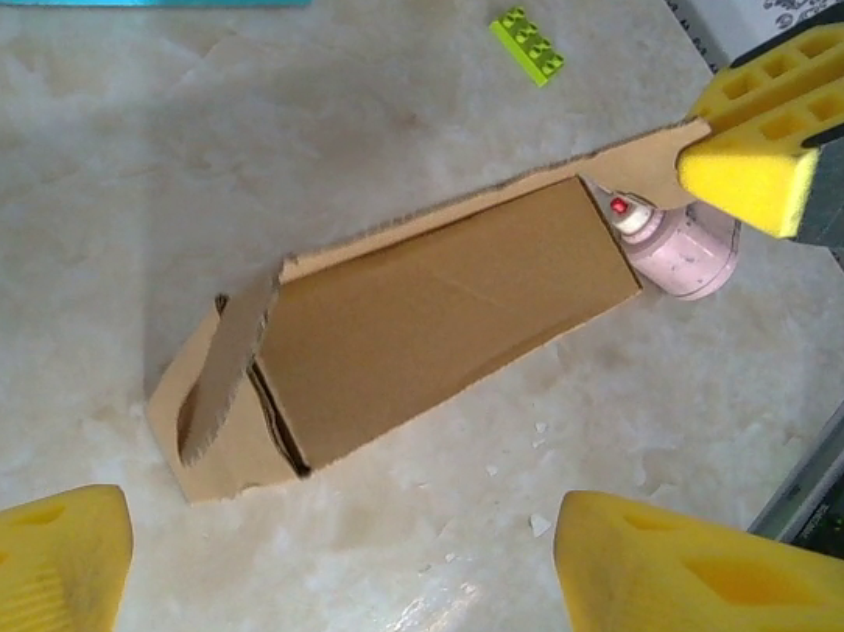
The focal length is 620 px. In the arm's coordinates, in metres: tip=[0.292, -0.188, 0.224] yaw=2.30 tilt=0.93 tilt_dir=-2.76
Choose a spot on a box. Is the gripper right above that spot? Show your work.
Box: at (351, 337)
Spot straight below the gripper: (142, 541)
Gap right in the picture ≈ 0.027 m
Gap up in the picture ≈ 0.051 m
Picture right, in the arm's axes = (cos(yaw), sin(yaw)) = (cos(2.30), sin(2.30)) = (-0.666, 0.746)
Picture up, in the arm's axes = (-sin(yaw), cos(yaw)) = (-0.746, -0.666)
Move = gap right * picture right + gap up * picture up = 0.027 * (-0.666, 0.746) + 0.051 * (-0.746, -0.666) = (-0.056, -0.014) m
Goal = tip + move = (0.292, -0.188) + (-0.056, -0.014) = (0.236, -0.202) m
Distance to move = sqrt((-0.056)^2 + (-0.014)^2) = 0.058 m
Lined up (within 0.02 m)? 0.058 >= 0.02, so no
